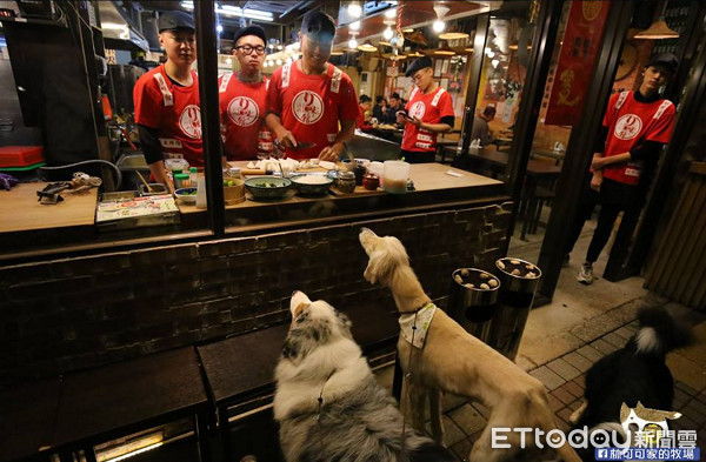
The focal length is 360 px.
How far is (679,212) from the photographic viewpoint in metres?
4.31

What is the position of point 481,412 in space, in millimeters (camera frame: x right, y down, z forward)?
(981, 1380, 2768)

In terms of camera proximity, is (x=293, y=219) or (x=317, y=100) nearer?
(x=293, y=219)

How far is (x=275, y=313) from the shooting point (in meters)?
2.53

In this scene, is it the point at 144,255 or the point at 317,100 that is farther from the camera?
the point at 317,100

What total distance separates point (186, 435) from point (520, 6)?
10056 millimetres

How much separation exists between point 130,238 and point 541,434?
91.6 inches

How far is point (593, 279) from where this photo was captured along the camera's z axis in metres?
4.94

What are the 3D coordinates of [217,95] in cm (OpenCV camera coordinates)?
(-74, -74, 198)

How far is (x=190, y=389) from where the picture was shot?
1.77 meters

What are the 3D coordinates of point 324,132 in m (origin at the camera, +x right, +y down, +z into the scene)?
(-0.30, -1.02, 3.76)

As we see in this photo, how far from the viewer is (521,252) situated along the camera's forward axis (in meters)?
5.64

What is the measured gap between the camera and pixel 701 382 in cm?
319

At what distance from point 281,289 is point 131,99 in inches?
243

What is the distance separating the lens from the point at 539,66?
313 centimetres

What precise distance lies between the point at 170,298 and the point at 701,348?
16.0 feet

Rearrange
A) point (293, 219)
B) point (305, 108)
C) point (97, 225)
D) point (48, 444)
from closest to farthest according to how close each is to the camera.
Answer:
point (48, 444)
point (97, 225)
point (293, 219)
point (305, 108)

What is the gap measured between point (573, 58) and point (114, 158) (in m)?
5.18

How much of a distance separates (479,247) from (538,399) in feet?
5.99

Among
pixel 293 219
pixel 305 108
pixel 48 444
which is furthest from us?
pixel 305 108

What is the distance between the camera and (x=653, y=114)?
414 centimetres

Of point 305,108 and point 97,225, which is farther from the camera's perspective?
point 305,108

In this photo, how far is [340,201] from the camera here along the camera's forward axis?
2615mm
